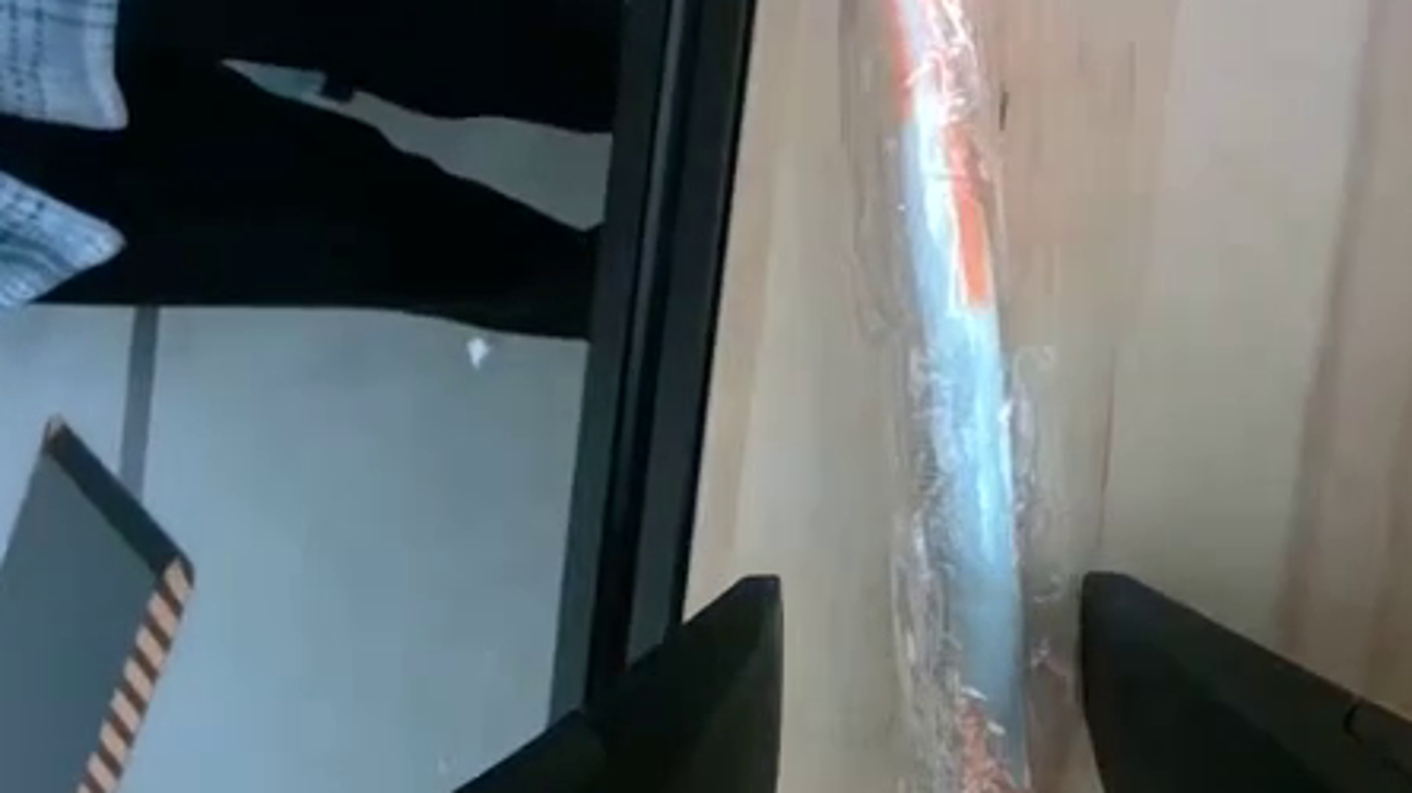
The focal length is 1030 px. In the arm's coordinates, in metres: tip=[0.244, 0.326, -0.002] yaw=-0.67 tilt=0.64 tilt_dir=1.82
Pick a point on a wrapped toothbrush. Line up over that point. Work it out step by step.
Wrapped toothbrush: at (956, 461)
Where the gripper would land: (954, 626)
Offset right in the image ≈ 0.001 m
Offset up in the image ≈ 0.017 m
Image right, in the arm's axes = (cos(yaw), sin(yaw)) = (cos(-0.67), sin(-0.67)) = (0.784, -0.621)
Image up, in the arm's axes = (-sin(yaw), cos(yaw)) = (0.621, 0.784)
Move = offset right · image right + offset up · image up = 0.001 · (0.784, -0.621) + 0.017 · (0.621, 0.784) = (0.011, 0.013) m
Target = tip + move = (0.244, 0.326) + (0.011, 0.013) = (0.255, 0.339) m
Distance to move = √(0.011² + 0.013²) = 0.017 m
Lined up before moving (within 0.02 m)? 0.017 < 0.02, so yes
